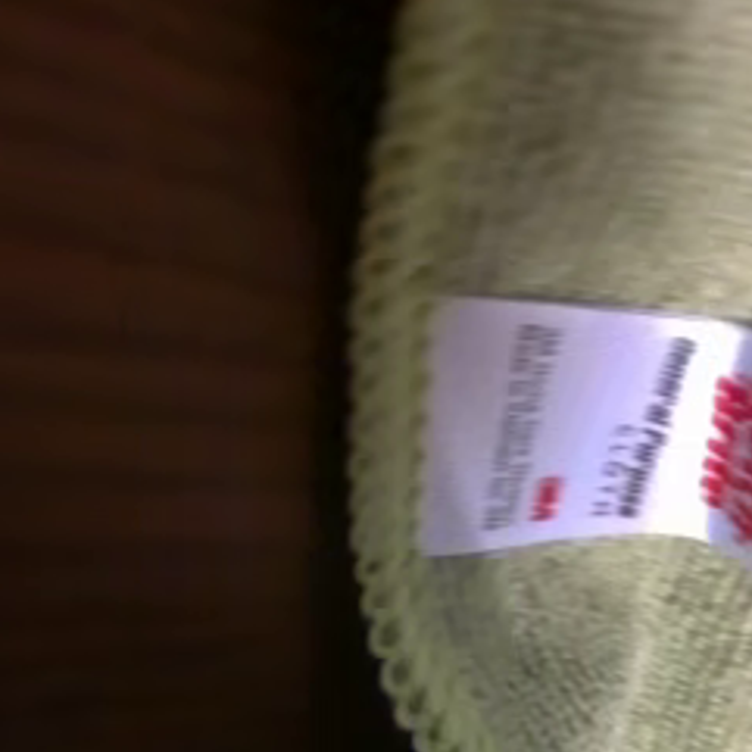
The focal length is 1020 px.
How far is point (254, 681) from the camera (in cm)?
7.8
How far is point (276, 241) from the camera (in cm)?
6.7
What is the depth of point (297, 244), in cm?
6.9
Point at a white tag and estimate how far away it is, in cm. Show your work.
Pixel: (628, 422)
Edges: (635, 531), (661, 318)
Apparent size = √((661 - 635)² + (531 - 318)²) = 215 px
True size ≈ 2.1 cm
Distance from the camera = focal length × true size / apparent size = 1020 × 2.1 / 215 = 10.0 cm
